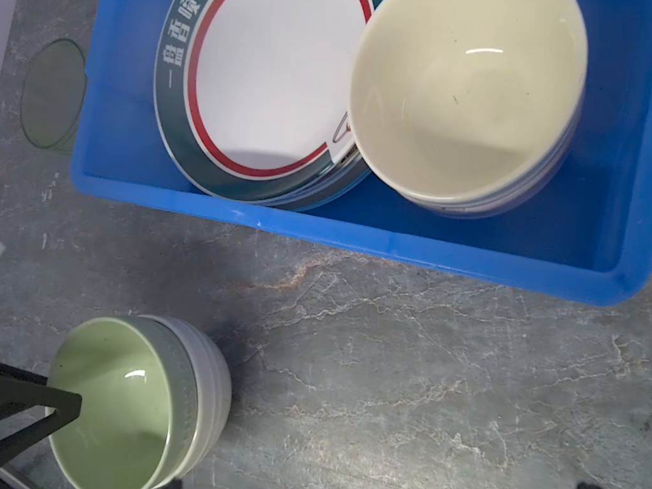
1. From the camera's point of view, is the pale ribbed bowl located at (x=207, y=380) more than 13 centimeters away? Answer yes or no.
Yes
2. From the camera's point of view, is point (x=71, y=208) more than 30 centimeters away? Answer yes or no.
Yes
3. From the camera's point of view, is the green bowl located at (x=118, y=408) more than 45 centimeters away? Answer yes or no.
No
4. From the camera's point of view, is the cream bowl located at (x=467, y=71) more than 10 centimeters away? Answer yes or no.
Yes
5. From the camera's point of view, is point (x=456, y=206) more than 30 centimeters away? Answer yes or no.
No
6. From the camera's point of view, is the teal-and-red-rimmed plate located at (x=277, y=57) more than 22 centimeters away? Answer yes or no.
Yes
